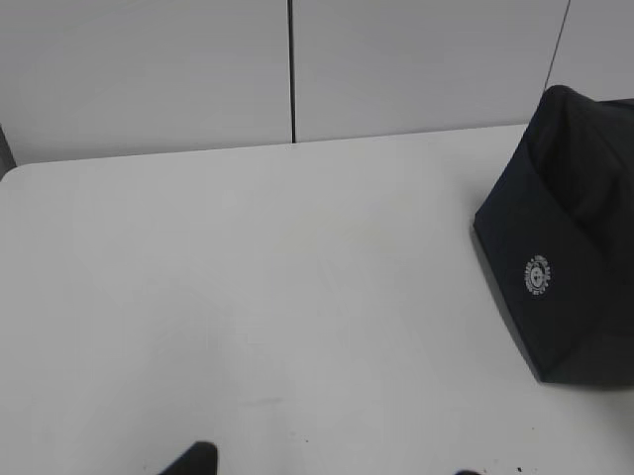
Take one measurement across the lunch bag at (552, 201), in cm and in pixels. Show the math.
Physical span ≈ 25.2 cm
Edge pixels: (552, 85), (552, 383)
Span in pixels = 383 − 85 = 298 px
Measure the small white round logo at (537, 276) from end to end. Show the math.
Physical span ≈ 3.3 cm
Edge pixels: (537, 255), (537, 295)
Span in pixels = 295 − 255 = 40 px
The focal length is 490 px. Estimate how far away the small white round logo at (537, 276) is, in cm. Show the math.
Distance from the camera = focal length × physical span / span in pixels = 490 × 3.3 / 40 = 40.4 cm
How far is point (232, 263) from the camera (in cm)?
53.0
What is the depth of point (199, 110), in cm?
65.4
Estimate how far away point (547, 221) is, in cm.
41.1
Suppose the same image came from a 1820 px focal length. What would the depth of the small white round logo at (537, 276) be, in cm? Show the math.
Distance from the camera = focal length × physical span / span in pixels = 1820 × 3.3 / 40 = 150.2 cm
